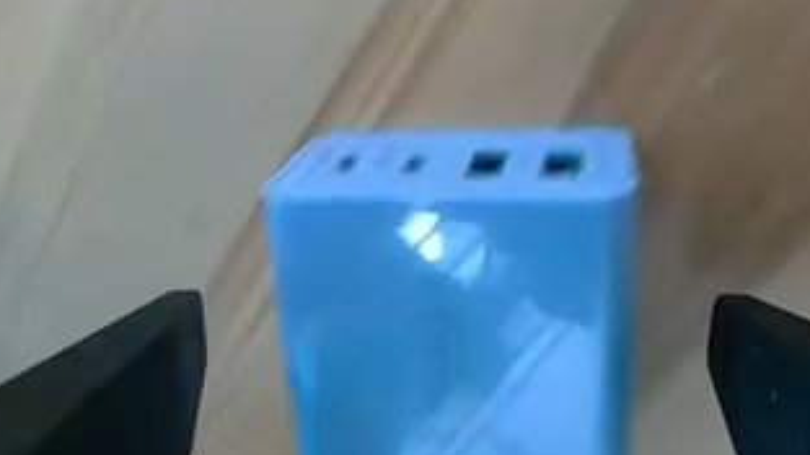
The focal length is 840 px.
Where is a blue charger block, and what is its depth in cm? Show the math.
Location: (451, 347)
Endpoints: (283, 352), (635, 352)
Size in pixels = 635 - 283 = 352 px
True size ≈ 4.4 cm
Depth = focal length · true size / size in pixels = 840 · 4.4 / 352 = 10.5 cm
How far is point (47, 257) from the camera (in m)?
0.15
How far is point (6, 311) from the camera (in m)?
0.15
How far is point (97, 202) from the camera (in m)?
0.14
